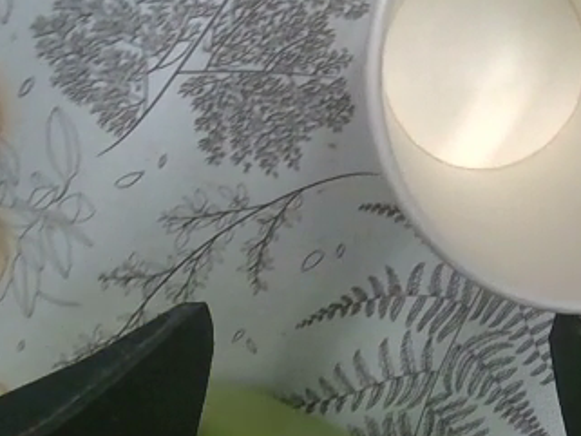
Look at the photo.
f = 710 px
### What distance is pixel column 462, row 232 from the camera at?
~144 millimetres

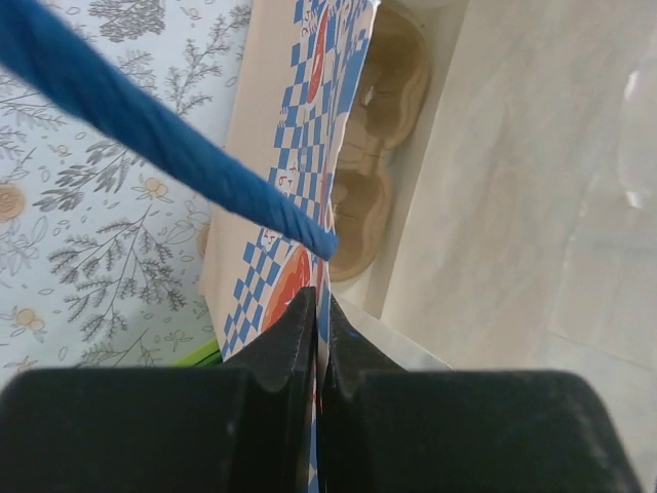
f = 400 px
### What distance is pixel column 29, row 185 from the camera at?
~297 millimetres

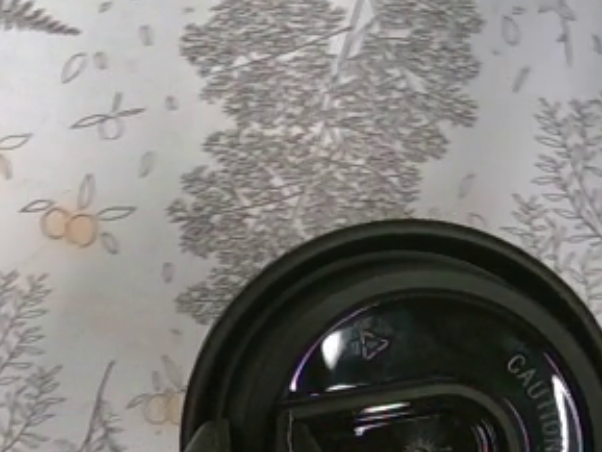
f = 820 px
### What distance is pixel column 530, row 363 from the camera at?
~149 millimetres

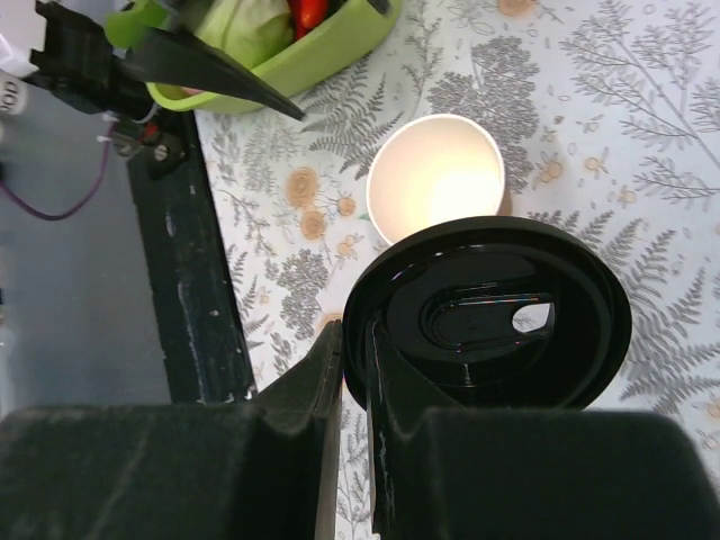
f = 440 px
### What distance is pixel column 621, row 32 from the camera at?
~302 millimetres

